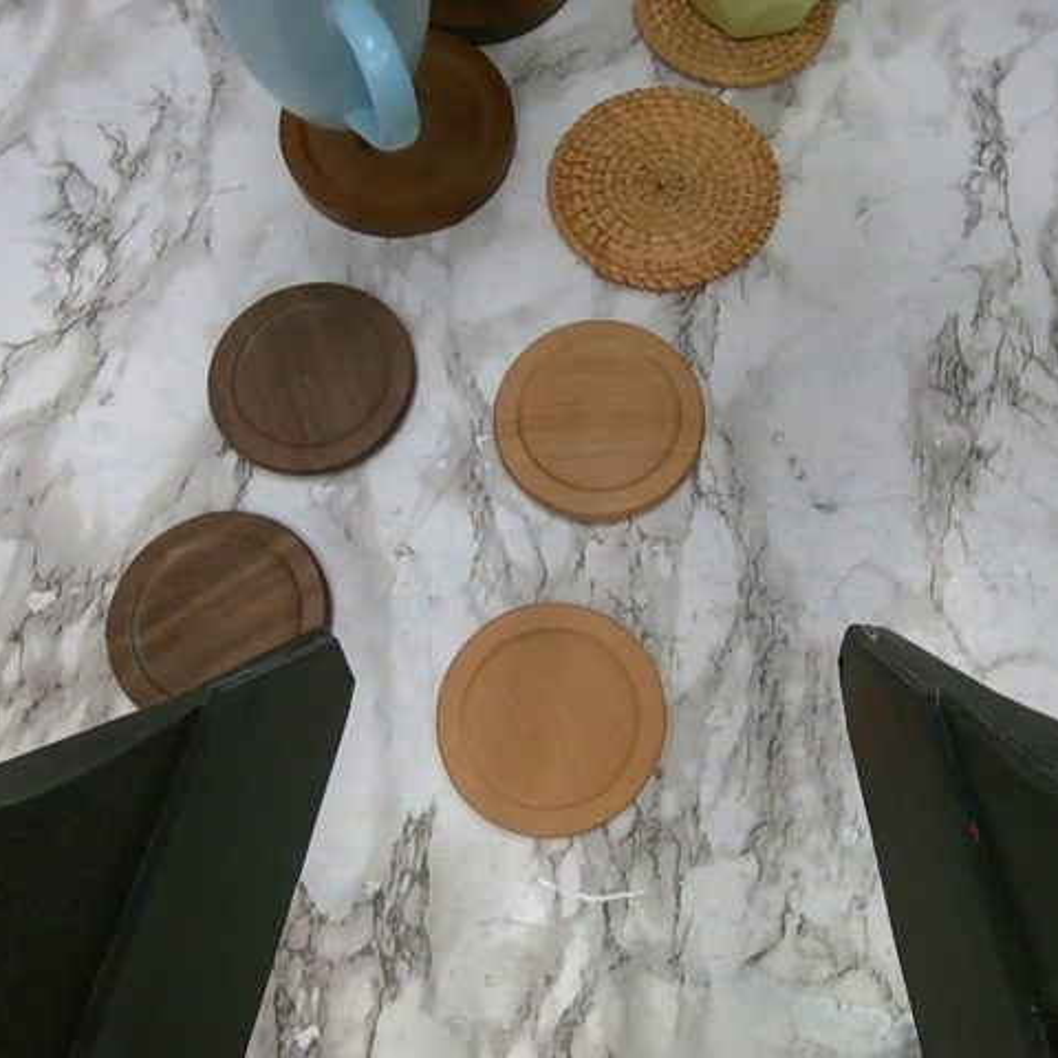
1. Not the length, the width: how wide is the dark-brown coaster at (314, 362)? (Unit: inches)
3.5 inches
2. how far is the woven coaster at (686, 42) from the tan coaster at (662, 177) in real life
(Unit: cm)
7.8 centimeters
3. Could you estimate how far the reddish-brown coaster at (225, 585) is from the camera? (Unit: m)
0.350 meters
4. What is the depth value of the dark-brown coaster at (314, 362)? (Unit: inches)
14.7 inches
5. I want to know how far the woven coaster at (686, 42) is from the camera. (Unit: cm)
41.8 centimeters
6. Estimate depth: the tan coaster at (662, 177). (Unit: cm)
39.9 centimeters
